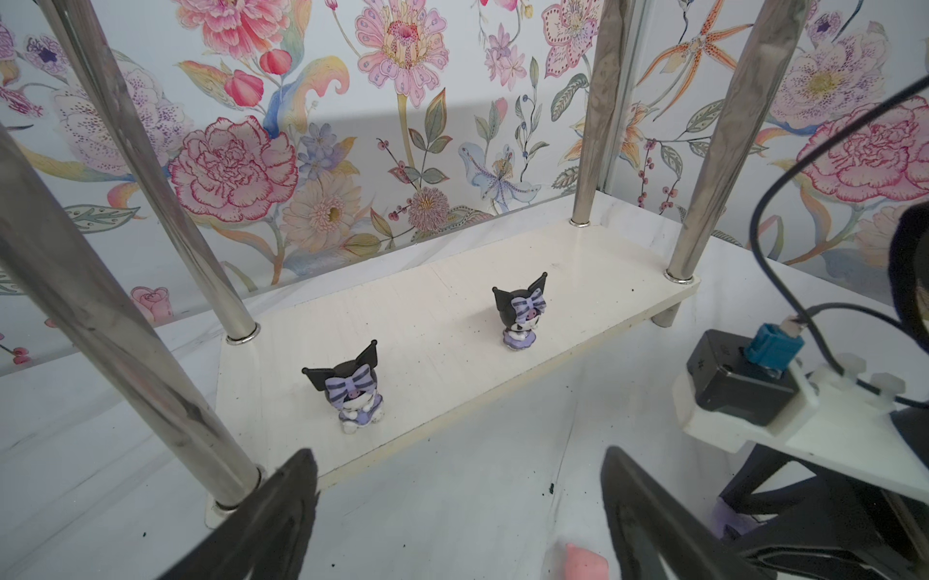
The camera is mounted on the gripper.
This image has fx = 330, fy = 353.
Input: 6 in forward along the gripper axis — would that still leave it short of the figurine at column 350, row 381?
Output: No.
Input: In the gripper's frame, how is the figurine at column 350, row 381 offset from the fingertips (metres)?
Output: 0.072 m to the left; 0.068 m down; 0.109 m forward.
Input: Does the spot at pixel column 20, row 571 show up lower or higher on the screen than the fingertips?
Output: Lower.
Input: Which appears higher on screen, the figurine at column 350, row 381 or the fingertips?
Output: The figurine at column 350, row 381.
